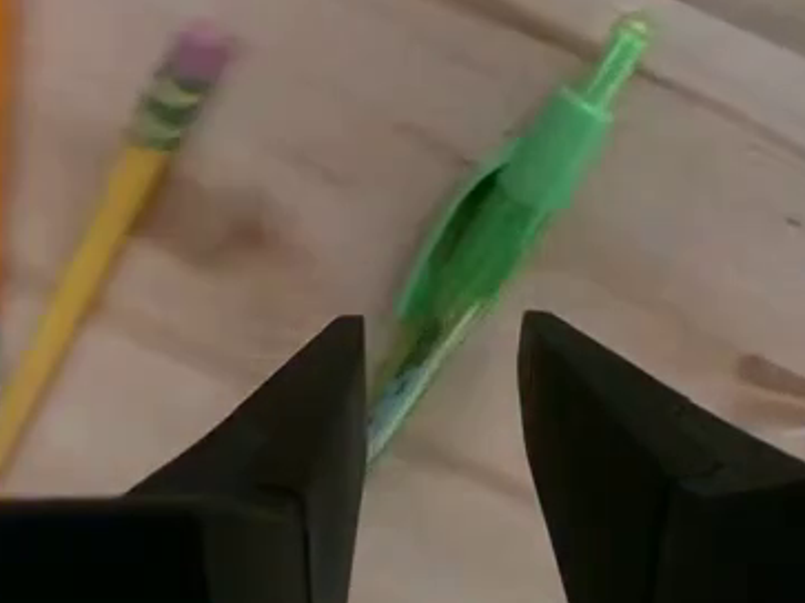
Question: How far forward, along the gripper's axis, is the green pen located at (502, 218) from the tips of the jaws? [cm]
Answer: About 0.8 cm, forward only.

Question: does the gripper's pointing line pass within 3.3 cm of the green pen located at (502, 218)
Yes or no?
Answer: Yes

